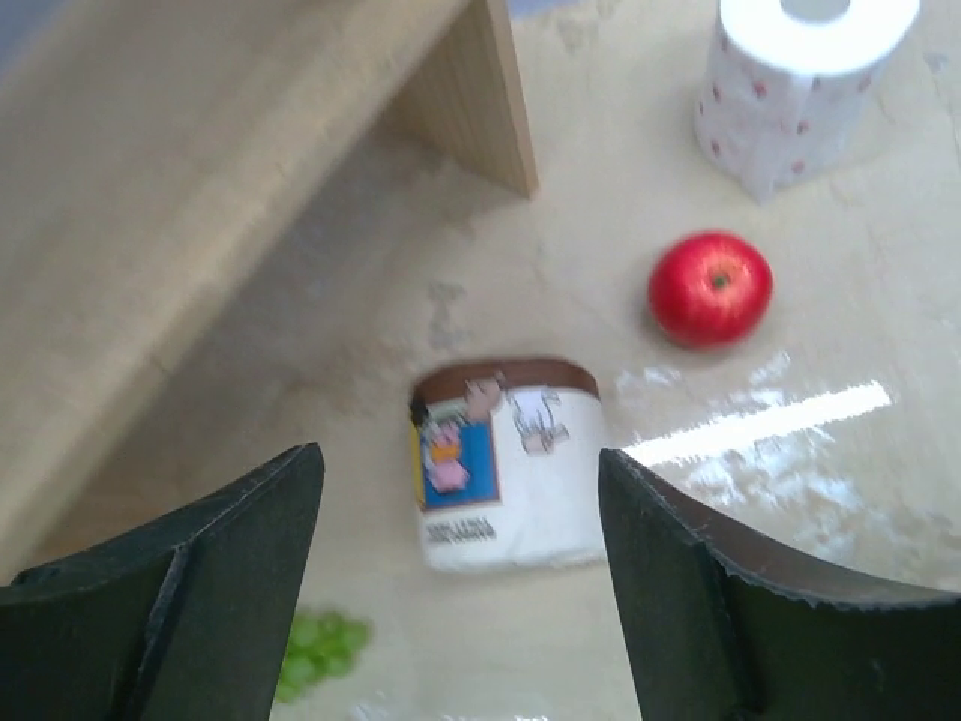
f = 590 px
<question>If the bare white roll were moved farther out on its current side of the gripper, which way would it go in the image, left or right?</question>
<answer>right</answer>
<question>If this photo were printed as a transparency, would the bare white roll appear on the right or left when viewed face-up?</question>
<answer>right</answer>
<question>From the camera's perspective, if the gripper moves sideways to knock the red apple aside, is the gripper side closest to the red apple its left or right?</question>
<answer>right</answer>
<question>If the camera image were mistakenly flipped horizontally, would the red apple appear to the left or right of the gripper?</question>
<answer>left</answer>
